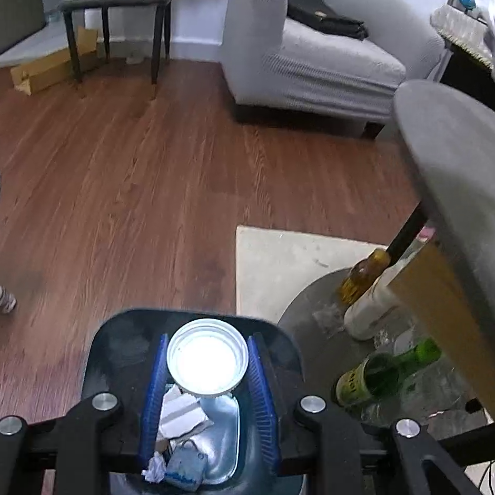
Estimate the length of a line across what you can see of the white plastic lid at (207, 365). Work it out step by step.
Physical span ≈ 2.9 cm
Endpoints: (207, 318), (207, 396)
Span in the image = 396 - 318 = 78 px
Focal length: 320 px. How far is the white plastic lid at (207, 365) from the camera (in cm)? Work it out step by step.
Depth = focal length · physical span / span in the image = 320 · 2.9 / 78 = 11.9 cm
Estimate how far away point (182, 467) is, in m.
0.422
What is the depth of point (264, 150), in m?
0.976
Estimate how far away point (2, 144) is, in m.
0.922
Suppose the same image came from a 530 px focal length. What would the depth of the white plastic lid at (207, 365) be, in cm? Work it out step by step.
Depth = focal length · physical span / span in the image = 530 · 2.9 / 78 = 19.7 cm
